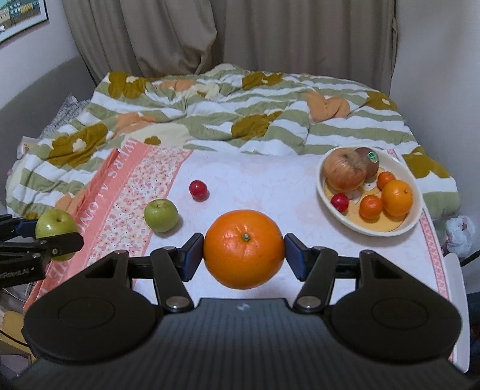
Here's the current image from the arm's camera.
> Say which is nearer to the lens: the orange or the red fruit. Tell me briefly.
Should be the orange.
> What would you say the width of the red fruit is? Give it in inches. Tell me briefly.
That'd be about 1.2 in.
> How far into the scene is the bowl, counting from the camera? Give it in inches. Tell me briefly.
That's 10.3 in.
